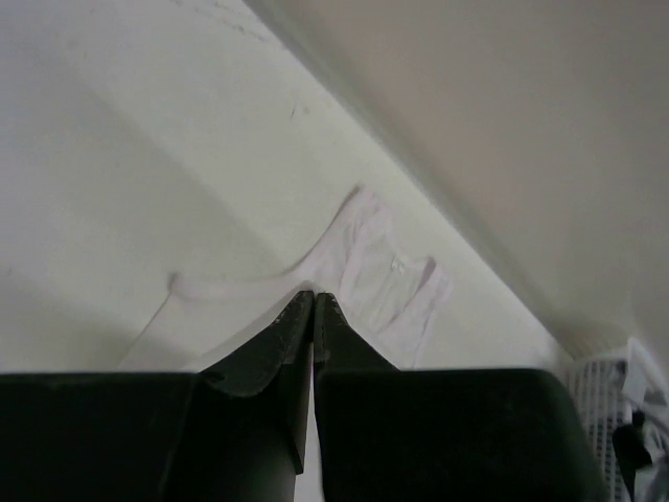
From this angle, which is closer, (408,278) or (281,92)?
(281,92)

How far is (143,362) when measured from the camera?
0.297m

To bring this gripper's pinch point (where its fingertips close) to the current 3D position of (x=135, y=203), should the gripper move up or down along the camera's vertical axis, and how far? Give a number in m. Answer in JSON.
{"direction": "up", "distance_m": 0.058}

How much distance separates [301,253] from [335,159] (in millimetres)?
124

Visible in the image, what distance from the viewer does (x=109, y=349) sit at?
0.936ft

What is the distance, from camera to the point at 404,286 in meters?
0.489

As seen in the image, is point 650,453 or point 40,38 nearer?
point 40,38

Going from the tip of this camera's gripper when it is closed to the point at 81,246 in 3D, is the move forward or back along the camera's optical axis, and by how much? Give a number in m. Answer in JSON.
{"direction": "forward", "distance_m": 0.137}

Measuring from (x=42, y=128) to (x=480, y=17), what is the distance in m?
0.382

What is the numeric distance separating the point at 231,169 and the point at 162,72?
10.0cm

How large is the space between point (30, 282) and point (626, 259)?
0.658 metres

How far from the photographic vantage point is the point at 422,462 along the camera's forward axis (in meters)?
0.029

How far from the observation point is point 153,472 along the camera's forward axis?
0.095 ft

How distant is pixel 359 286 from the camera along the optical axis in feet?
1.457

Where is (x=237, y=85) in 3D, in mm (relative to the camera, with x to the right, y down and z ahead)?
(-87, -167, 396)

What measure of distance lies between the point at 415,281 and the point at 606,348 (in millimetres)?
421

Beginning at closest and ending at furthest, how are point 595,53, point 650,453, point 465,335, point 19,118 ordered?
1. point 19,118
2. point 595,53
3. point 465,335
4. point 650,453

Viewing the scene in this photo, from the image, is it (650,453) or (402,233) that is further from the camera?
(650,453)

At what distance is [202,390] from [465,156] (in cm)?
53.3

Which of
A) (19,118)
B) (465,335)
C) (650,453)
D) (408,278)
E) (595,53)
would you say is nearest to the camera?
(19,118)

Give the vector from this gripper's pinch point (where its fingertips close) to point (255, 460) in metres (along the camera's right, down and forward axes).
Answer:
(-0.005, 0.011, -0.095)

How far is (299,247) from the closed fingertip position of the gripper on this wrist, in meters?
0.257

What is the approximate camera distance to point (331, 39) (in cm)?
45.7

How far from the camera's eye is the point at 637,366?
2.138ft

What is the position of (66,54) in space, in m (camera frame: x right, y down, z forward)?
(-0.197, -0.153, 0.305)

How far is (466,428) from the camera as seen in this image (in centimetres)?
3.1

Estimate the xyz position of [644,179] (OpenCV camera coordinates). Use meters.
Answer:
(0.347, -0.085, 0.440)
